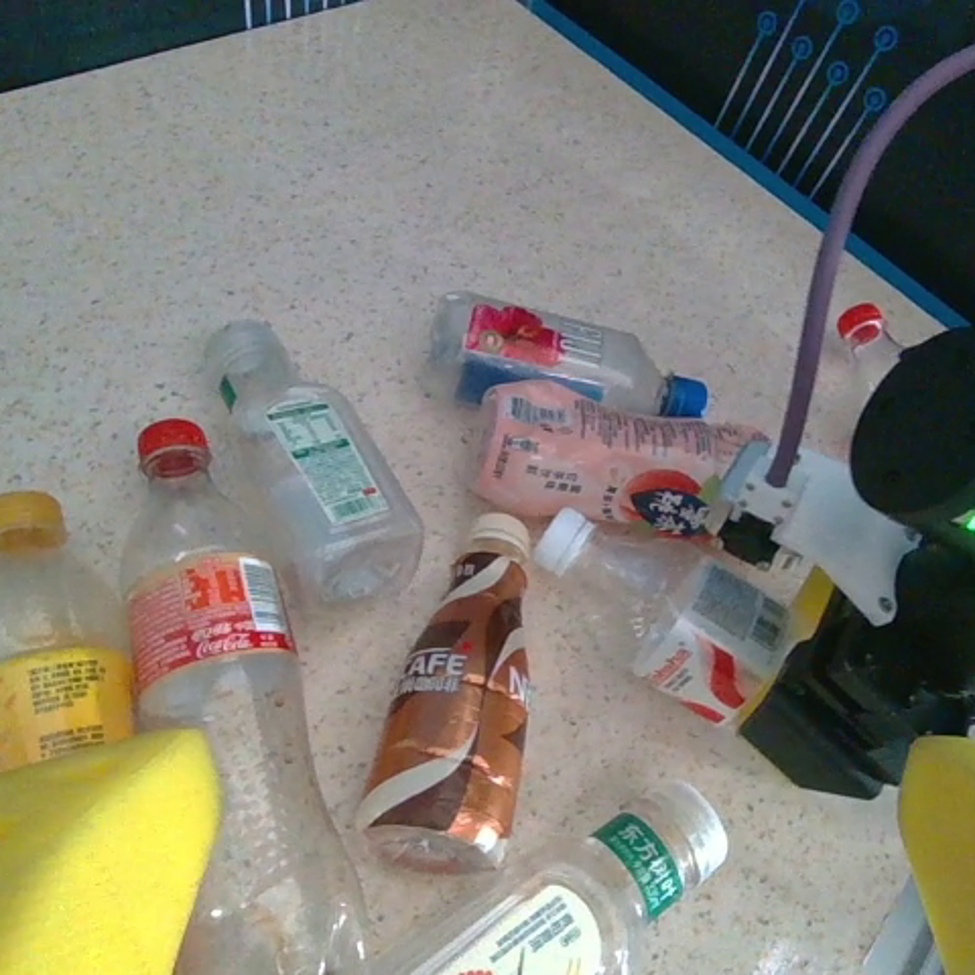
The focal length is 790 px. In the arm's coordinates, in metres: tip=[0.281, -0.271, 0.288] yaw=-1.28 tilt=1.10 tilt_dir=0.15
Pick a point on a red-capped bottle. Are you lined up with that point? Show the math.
Red-capped bottle: at (216, 669)
Spot straight below the gripper: (373, 944)
Error right in the picture ≈ -0.072 m
Error up in the picture ≈ 0.086 m
Picture right, in the arm's axes = (cos(yaw), sin(yaw)) = (cos(-1.28), sin(-1.28)) = (0.287, -0.958)
Picture up, in the arm's axes = (-sin(yaw), cos(yaw)) = (0.958, 0.287)
Move = error right × picture right + error up × picture up = -0.072 × (0.287, -0.958) + 0.086 × (0.958, 0.287) = (0.062, 0.094) m
New position = tip + move = (0.281, -0.271) + (0.062, 0.094) = (0.343, -0.177) m
Length of the move = √(0.062² + 0.094²) = 0.113 m
Lined up (within 0.02 m)? 0.113 ≥ 0.02, so no
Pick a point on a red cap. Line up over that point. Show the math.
Red cap: at (163, 435)
Spot straight below the gripper: (373, 944)
Error right in the picture ≈ -0.123 m
Error up in the picture ≈ 0.197 m
Picture right, in the arm's axes = (cos(yaw), sin(yaw)) = (cos(-1.28), sin(-1.28)) = (0.287, -0.958)
Picture up, in the arm's axes = (-sin(yaw), cos(yaw)) = (0.958, 0.287)
Move = error right × picture right + error up × picture up = -0.123 × (0.287, -0.958) + 0.197 × (0.958, 0.287) = (0.153, 0.174) m
New position = tip + move = (0.281, -0.271) + (0.153, 0.174) = (0.434, -0.097) m
Length of the move = √(0.153² + 0.174²) = 0.232 m
Lined up already (within 0.02 m)? 0.232 ≥ 0.02, so no
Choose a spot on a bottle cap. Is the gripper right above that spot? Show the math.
Bottle cap: at (569, 529)
Spot straight below the gripper: (373, 944)
Error right in the picture ≈ 0.071 m
Error up in the picture ≈ 0.180 m
Picture right, in the arm's axes = (cos(yaw), sin(yaw)) = (cos(-1.28), sin(-1.28)) = (0.287, -0.958)
Picture up, in the arm's axes = (-sin(yaw), cos(yaw)) = (0.958, 0.287)
Move = error right × picture right + error up × picture up = 0.071 × (0.287, -0.958) + 0.180 × (0.958, 0.287) = (0.193, -0.016) m
New position = tip + move = (0.281, -0.271) + (0.193, -0.016) = (0.474, -0.287) m
Length of the move = √(0.193² + (-0.016)²) = 0.194 m
Lined up (within 0.02 m)? 0.194 ≥ 0.02, so no
